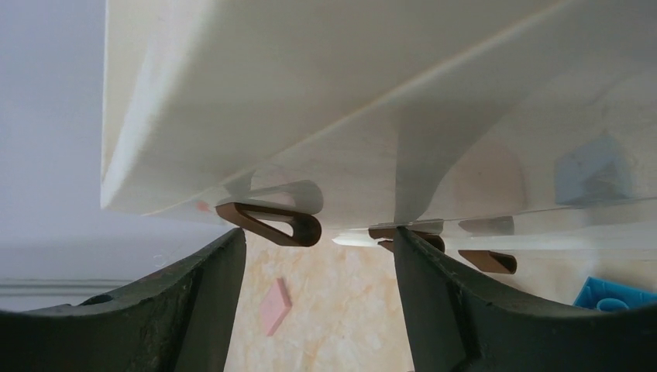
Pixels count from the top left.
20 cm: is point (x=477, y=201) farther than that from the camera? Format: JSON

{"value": false}

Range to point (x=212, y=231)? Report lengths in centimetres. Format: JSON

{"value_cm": 71.6}

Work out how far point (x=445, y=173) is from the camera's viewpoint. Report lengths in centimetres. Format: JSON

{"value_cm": 8.1}

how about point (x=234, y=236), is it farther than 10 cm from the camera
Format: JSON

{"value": true}

